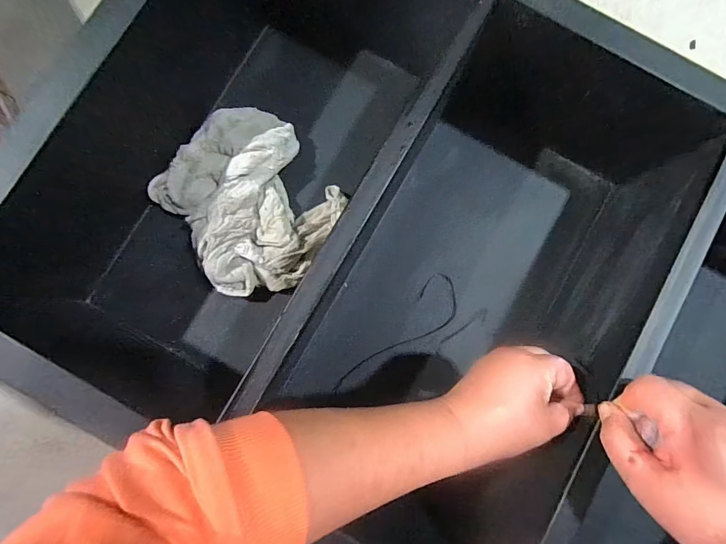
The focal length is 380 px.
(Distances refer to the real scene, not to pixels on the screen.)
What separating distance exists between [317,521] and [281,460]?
0.142 ft

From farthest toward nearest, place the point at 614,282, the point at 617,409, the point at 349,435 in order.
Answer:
the point at 614,282
the point at 617,409
the point at 349,435

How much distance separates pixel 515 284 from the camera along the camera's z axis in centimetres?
46.3

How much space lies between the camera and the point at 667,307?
1.015 feet

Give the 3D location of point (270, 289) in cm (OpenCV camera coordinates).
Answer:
(-10.9, 2.0, 44.6)

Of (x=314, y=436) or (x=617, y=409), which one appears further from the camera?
(x=617, y=409)

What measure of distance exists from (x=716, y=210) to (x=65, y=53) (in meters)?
2.031

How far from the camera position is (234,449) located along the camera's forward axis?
0.202 metres

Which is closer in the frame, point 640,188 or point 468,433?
point 468,433

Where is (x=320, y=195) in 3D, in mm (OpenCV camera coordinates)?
(-53, -95, 469)

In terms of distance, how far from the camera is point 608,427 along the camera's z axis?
0.896ft

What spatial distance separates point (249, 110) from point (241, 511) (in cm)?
43.2

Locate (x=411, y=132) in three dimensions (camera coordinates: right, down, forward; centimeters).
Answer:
(4.2, -11.9, 32.0)

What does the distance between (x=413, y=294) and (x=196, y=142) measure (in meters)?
0.320

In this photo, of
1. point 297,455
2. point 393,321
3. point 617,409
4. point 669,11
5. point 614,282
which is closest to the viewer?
point 297,455

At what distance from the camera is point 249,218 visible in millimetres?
434

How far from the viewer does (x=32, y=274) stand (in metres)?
0.337

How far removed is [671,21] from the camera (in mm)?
525

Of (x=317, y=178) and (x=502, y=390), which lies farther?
(x=317, y=178)

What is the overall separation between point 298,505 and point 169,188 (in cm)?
37.8

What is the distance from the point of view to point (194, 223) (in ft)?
1.401

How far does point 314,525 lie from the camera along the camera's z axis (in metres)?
0.215
